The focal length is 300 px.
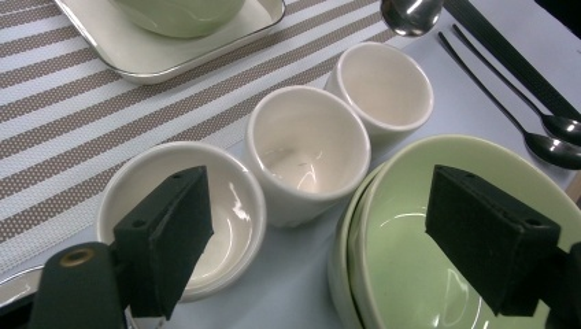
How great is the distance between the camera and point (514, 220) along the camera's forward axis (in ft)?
0.22

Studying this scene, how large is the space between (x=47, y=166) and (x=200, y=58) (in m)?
0.12

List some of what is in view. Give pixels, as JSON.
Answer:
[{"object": "stacked green bowls", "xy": [421, 235]}]

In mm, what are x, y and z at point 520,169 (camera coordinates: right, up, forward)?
(117, -3, 151)

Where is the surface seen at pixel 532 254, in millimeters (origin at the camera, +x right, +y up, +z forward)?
(53, -20, 64)

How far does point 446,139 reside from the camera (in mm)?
144

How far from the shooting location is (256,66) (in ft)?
0.78

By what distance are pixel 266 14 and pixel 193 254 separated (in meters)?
0.24

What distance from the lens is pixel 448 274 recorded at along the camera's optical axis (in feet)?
0.58

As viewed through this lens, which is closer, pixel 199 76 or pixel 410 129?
pixel 410 129

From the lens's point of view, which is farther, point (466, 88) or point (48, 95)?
point (466, 88)

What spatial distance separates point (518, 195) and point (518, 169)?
0.02 meters

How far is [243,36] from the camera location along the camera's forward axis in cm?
24.3

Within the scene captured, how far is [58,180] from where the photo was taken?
0.558 feet

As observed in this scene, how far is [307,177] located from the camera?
0.20 metres

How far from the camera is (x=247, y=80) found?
231 mm

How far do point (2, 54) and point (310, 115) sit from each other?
20.2 cm

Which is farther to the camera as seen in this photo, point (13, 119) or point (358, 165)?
point (13, 119)
